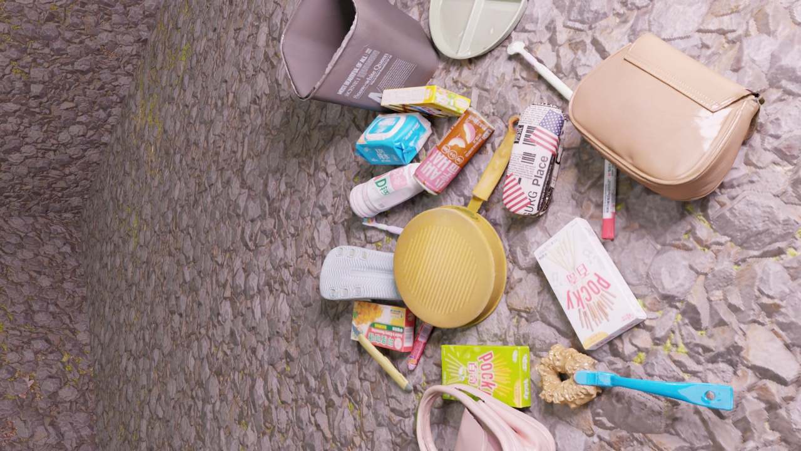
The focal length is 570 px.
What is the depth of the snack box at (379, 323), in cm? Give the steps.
Opposite edges: (352, 321), (414, 331)
Actual span ≈ 11.7 cm
Apparent span = √((414 − 352)² + (331 − 321)²) = 63 px
Distance from the camera = focal length × actual span / apparent span = 570 × 11.7 / 63 = 105.9 cm
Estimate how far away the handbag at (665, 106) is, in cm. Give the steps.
Opposite edges: (585, 75), (734, 161)
Actual span ≈ 20.3 cm
Apparent span = √((734 − 585)² + (161 − 75)²) = 172 px
Distance from the camera = focal length × actual span / apparent span = 570 × 20.3 / 172 = 67.3 cm
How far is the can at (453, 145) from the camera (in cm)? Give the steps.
Opposite edges: (483, 117), (422, 187)
Actual span ≈ 15.1 cm
Apparent span = √((483 − 422)² + (187 − 117)²) = 93 px
Distance from the camera = focal length × actual span / apparent span = 570 × 15.1 / 93 = 92.5 cm
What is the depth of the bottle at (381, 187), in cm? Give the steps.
Opposite edges: (348, 198), (419, 164)
Actual span ≈ 14.5 cm
Apparent span = √((419 − 348)² + (198 − 164)²) = 79 px
Distance from the camera = focal length × actual span / apparent span = 570 × 14.5 / 79 = 104.6 cm
